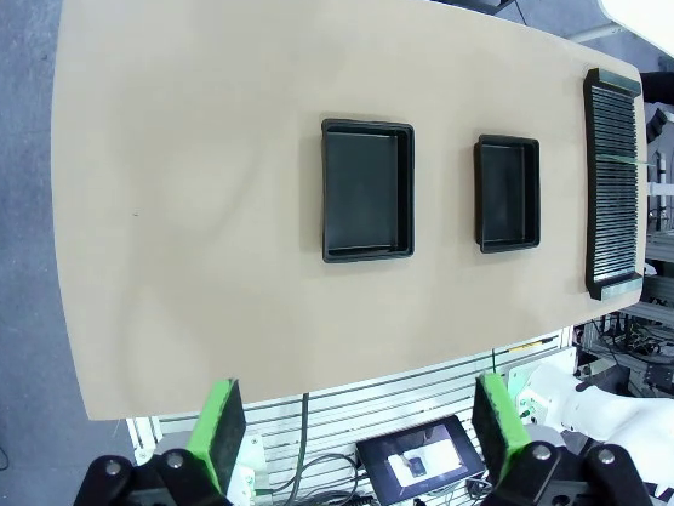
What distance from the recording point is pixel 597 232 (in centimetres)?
78.8

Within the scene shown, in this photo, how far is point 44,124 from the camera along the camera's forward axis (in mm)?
1141

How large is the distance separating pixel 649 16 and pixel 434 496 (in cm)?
139.2

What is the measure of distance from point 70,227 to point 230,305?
0.24m

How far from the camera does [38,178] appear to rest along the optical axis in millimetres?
1161

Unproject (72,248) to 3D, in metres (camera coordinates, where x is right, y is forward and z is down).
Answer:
(-0.335, 0.482, -0.006)

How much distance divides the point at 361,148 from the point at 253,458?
0.58 meters

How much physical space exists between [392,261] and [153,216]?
0.34m

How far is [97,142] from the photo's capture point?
0.48 m

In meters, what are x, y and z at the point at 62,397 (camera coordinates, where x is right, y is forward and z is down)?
(-0.972, 1.267, 0.504)

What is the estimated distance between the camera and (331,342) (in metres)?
0.63

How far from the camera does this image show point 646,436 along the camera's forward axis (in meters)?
0.61

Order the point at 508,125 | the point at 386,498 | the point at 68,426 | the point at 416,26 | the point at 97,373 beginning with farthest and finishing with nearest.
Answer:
the point at 68,426, the point at 386,498, the point at 508,125, the point at 416,26, the point at 97,373

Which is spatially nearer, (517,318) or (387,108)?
(387,108)

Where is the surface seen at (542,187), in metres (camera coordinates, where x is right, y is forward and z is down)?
(0.379, 0.741, -0.122)

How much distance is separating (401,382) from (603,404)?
450 millimetres

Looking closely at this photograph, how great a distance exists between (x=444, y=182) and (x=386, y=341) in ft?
0.86

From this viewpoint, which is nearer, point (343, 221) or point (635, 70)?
point (343, 221)

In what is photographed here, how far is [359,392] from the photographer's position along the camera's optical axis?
2.681ft

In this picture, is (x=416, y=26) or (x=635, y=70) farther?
(x=635, y=70)

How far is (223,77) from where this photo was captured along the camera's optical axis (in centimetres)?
52.0

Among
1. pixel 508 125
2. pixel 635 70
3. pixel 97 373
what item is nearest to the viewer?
pixel 97 373

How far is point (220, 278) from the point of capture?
55.9 centimetres
